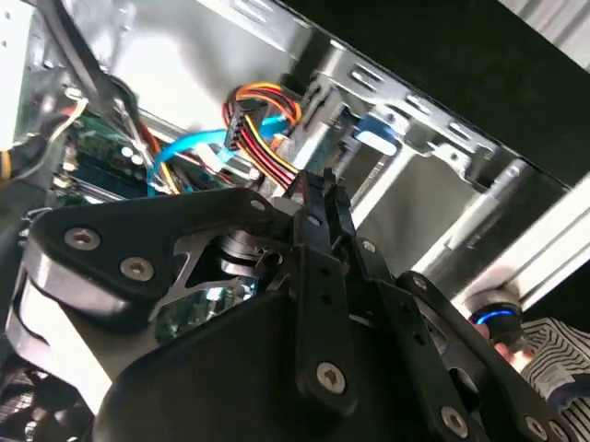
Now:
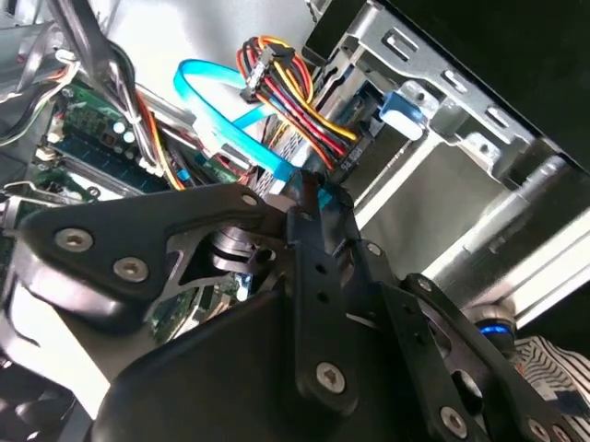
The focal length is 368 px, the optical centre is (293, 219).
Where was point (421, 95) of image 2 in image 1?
[391, 115]
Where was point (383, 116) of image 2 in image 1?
[358, 136]
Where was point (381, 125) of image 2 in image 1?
[358, 143]
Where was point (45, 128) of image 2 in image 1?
[60, 157]
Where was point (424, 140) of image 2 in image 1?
[400, 152]
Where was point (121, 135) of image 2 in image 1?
[129, 158]
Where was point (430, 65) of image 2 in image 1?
[393, 92]
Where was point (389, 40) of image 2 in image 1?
[354, 74]
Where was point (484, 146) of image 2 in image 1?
[454, 155]
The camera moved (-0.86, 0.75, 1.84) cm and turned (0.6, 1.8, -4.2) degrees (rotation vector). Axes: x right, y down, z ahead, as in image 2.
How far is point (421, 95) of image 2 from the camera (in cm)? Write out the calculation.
Same point in image 1: (391, 115)
Lens distortion: small
Without the rotation = (391, 115) rotated by (-0.6, -1.8, 4.2) degrees = (386, 127)
Shift in x = 386 - 421 = -35 px
Pixels from centre = 386 - 293 = 93 px
Depth = (focal length * move right - pixels from centre * move ahead) / shift = (368 * (-0.86) - 93 * 1.84) / (-35) = (-316.48 - 171.12) / (-35) = -487.6 / (-35) = 13.9 cm
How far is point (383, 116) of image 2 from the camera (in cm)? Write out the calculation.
Same point in image 1: (358, 136)
Lens distortion: small
Without the rotation = (358, 136) rotated by (-0.6, -1.8, 4.2) degrees = (352, 145)
Shift in x = 352 - 383 = -31 px
Pixels from centre = 352 - 293 = 59 px
Depth = (focal length * move right - pixels from centre * move ahead) / shift = (368 * (-0.86) - 59 * 1.84) / (-31) = (-316.48 - 108.56) / (-31) = -425.04 / (-31) = 13.7 cm
